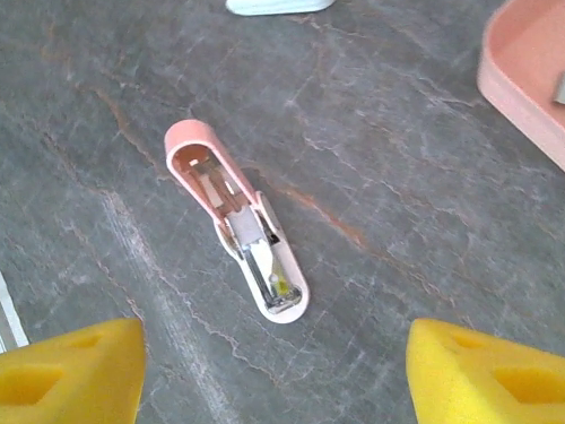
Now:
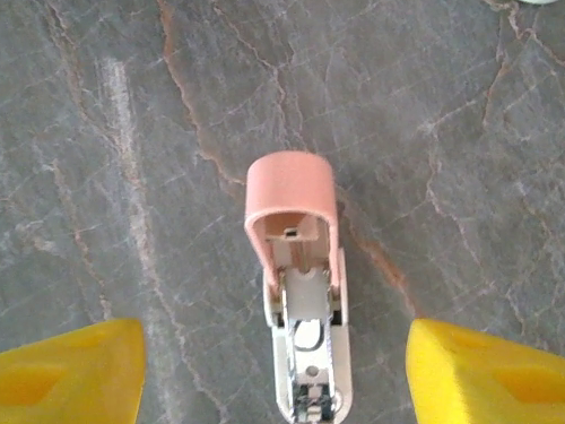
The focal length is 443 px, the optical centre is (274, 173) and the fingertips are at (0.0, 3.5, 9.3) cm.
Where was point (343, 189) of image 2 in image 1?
[254, 161]
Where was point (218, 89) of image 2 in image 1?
[158, 135]
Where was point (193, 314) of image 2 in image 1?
[190, 282]
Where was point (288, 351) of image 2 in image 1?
[251, 269]
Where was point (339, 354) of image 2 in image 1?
[286, 260]
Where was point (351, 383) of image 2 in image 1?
[305, 280]
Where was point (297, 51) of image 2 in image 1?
[197, 93]
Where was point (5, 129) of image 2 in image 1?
[35, 216]
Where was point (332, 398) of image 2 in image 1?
[292, 291]
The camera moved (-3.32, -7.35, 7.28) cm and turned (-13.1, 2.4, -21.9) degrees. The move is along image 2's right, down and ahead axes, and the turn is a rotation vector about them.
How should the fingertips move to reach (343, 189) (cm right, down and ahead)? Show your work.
Same point in image 1: (254, 161)
Lens distortion: small
Corrected for the turn = (254, 161) rotated by (13.1, -2.4, 21.9) degrees = (261, 49)
Shift in y = 49 - 189 = -140 px
Pixels from centre = 49 - 173 = -124 px
Depth = (focal length * move down - pixels from centre * move ahead) / shift = (443 * (-7.35) - (-124) * 7.28) / (-140) = (-3256.05 - (-902.72)) / (-140) = -2353.33 / (-140) = 16.8 cm
Right of the camera = (x - centre x) * depth / focal length = (343 - 274) * 16.8 / 443 = 2.6 cm
Down from the camera = (y - centre y) * depth / focal length = (189 - 173) * 16.8 / 443 = 0.6 cm
From the fingertips = (right, down, depth) - fingertips = (2.6, 0.6, 16.8) - (0.0, 3.5, 9.3) = (2.6, -2.9, 7.5) cm
Would closing now pinch that exact spot? no
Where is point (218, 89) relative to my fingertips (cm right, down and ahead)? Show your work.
Same point in image 1: (158, 135)
Lens distortion: small
Corrected for the turn = (158, 135) rotated by (13.1, -2.4, 21.9) degrees = (175, -18)
Shift in y = -18 - 89 = -107 px
Pixels from centre = -18 - 173 = -191 px
Depth = (focal length * move down - pixels from centre * move ahead) / shift = (443 * (-7.35) - (-191) * 7.28) / (-107) = (-3256.05 - (-1390.48)) / (-107) = -1865.57 / (-107) = 17.4 cm
Right of the camera = (x - centre x) * depth / focal length = (218 - 274) * 17.4 / 443 = -2.2 cm
Down from the camera = (y - centre y) * depth / focal length = (89 - 173) * 17.4 / 443 = -3.3 cm
From the fingertips = (right, down, depth) - fingertips = (-2.2, -3.3, 17.4) - (0.0, 3.5, 9.3) = (-2.2, -6.8, 8.1) cm
Would closing now pinch that exact spot? no
